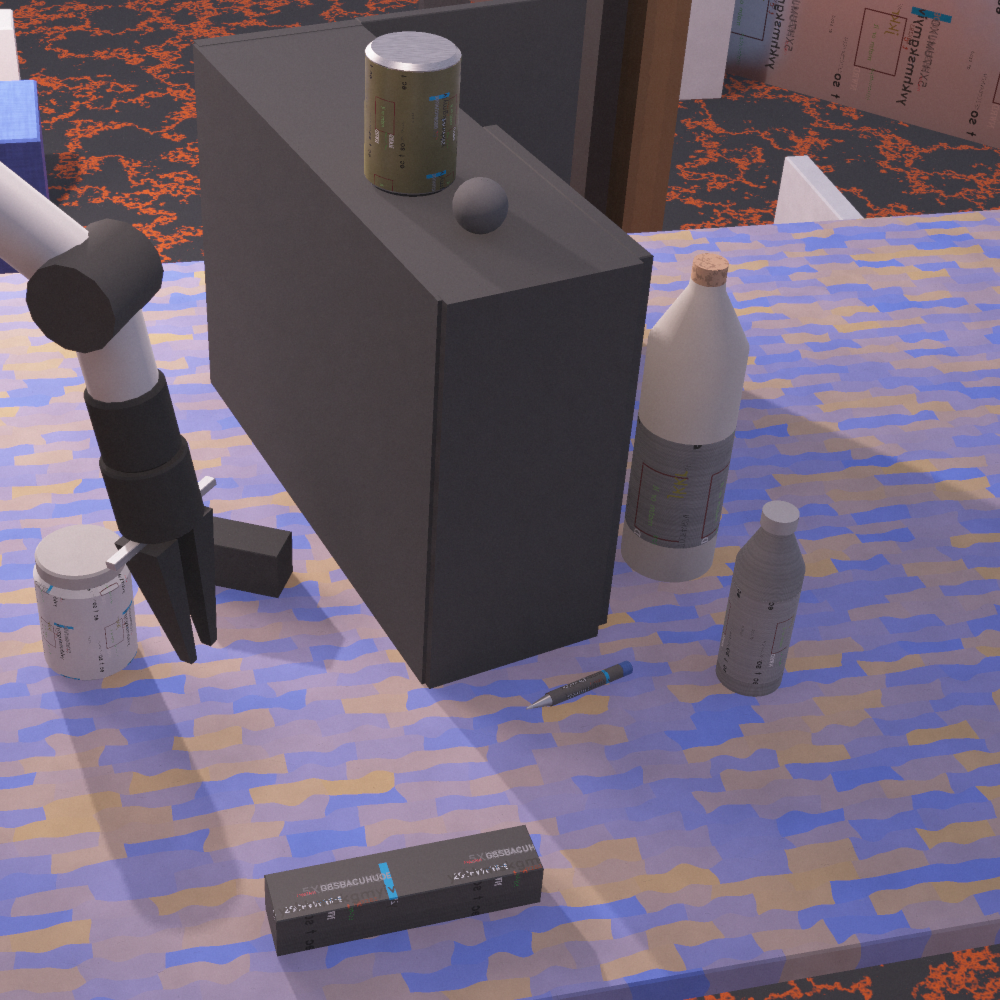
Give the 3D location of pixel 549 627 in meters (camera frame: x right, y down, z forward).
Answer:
(0.043, 0.110, 1.433)

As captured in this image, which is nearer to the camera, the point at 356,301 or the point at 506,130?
the point at 356,301

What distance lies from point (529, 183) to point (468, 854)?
1.760 feet

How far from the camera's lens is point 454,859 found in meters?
1.205

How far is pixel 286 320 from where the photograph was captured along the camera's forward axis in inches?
58.83

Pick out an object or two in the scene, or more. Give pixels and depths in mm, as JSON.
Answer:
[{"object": "jar", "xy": [84, 603], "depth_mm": 1331}, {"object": "box", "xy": [402, 889], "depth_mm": 1180}]

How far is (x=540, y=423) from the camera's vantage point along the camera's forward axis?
129.2 centimetres

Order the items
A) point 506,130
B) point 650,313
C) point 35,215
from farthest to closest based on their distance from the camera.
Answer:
point 650,313, point 506,130, point 35,215

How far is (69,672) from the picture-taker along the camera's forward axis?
1376 millimetres

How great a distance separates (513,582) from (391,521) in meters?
0.113

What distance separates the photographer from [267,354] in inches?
61.70

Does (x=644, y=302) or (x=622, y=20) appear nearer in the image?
(x=644, y=302)

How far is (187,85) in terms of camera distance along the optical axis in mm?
4500

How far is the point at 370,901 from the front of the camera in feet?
3.837

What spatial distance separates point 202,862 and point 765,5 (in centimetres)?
390.3

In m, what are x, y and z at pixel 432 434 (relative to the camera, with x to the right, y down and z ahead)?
(-0.051, -0.050, 1.255)

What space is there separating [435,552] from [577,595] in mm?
167

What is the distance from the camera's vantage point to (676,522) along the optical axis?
4.912 ft
